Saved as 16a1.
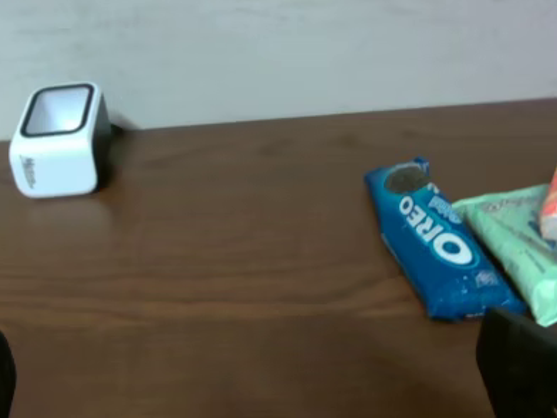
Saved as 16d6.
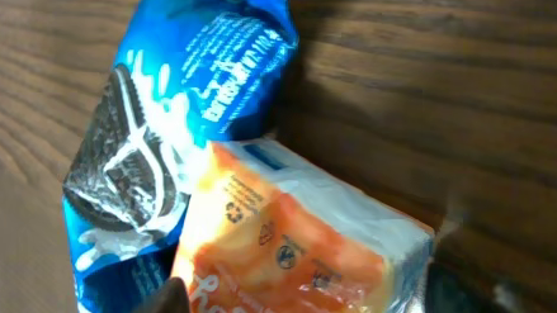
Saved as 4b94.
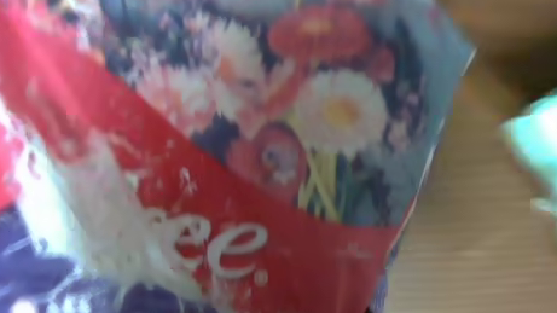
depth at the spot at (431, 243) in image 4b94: 14.7 cm
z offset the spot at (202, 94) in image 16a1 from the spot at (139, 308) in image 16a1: 25.6 cm
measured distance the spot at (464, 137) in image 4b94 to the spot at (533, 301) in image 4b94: 7.3 cm
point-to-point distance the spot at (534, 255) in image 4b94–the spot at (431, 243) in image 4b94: 4.3 cm
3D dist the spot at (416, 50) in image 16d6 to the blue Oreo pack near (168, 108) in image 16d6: 5.9 cm
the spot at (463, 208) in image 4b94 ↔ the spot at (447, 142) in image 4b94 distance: 2.7 cm
